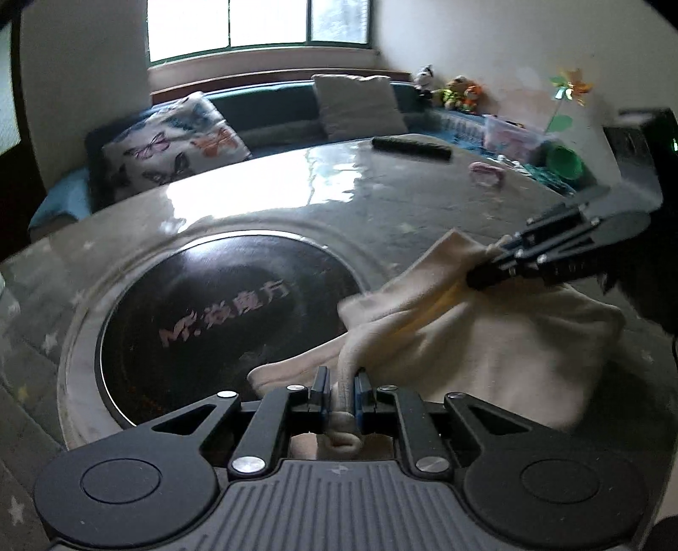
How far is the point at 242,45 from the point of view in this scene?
6.009 feet

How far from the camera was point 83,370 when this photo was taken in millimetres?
186

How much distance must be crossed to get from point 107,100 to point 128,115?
0.171 metres

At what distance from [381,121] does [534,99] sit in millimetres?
1059

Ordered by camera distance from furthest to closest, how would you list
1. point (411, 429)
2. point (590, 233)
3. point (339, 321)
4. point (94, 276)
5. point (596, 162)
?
point (596, 162), point (94, 276), point (339, 321), point (590, 233), point (411, 429)

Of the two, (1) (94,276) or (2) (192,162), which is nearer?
(1) (94,276)

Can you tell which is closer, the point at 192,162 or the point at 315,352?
the point at 315,352

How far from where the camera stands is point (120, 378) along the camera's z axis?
18.7 cm

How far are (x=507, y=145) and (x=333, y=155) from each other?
5.202ft

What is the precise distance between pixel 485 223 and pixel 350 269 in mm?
201

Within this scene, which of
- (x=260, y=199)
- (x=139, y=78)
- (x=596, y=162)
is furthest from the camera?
(x=596, y=162)

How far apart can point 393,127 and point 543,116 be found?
1.025 meters

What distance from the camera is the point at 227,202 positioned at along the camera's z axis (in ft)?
1.249

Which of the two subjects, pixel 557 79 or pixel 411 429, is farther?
pixel 557 79

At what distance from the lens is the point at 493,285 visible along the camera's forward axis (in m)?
0.220

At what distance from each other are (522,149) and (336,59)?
5.915ft

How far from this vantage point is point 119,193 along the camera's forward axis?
111.5 cm

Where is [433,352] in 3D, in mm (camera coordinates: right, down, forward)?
(55, 32, 181)

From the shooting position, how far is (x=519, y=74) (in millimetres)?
1432

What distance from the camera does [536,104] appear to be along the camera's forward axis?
4.760 feet

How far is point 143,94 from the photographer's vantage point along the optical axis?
1.211 metres

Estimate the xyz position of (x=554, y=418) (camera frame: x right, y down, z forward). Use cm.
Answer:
(12.6, 7.1, 14.7)

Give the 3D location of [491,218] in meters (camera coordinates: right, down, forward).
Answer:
(0.197, -0.105, 0.372)
